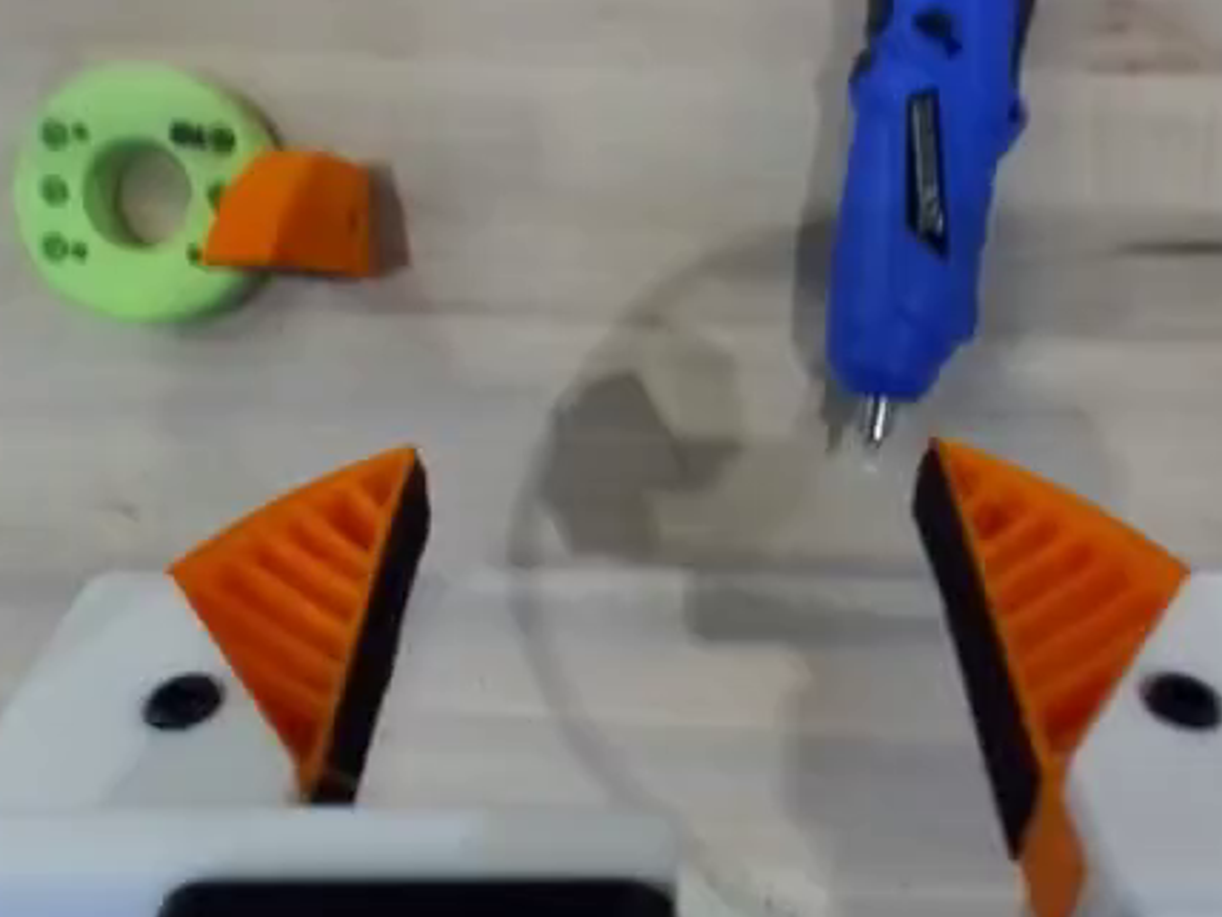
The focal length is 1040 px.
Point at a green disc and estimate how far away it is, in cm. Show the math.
Location: (132, 109)
Edges: (124, 319), (156, 66)
Apparent span = √((156 - 124)² + (319 - 66)²) = 255 px
Real span ≈ 8.5 cm
Depth = focal length × real span / apparent span = 1040 × 8.5 / 255 = 34.7 cm
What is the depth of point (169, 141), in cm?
34.5
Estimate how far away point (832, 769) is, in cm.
37.6
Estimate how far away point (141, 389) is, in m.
0.38
